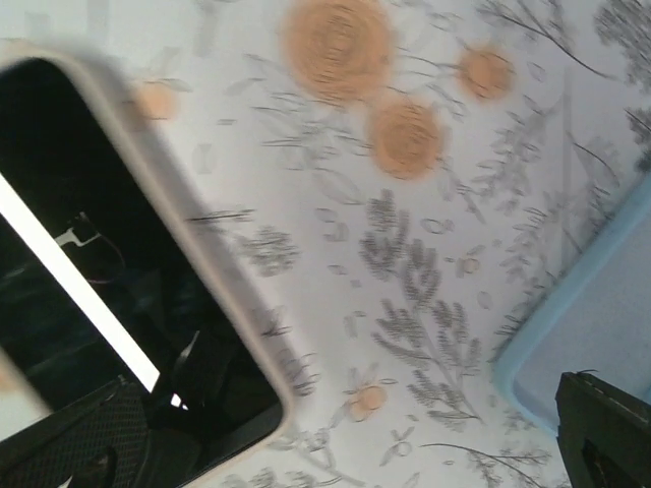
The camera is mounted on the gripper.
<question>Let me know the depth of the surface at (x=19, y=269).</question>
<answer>0.148 metres</answer>
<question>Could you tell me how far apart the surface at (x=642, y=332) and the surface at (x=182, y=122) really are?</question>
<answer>0.213 metres</answer>
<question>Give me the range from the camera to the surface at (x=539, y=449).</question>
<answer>0.195 metres</answer>
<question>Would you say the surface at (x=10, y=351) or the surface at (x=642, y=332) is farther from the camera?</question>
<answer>the surface at (x=642, y=332)</answer>
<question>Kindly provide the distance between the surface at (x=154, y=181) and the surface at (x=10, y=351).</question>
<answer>0.077 metres</answer>
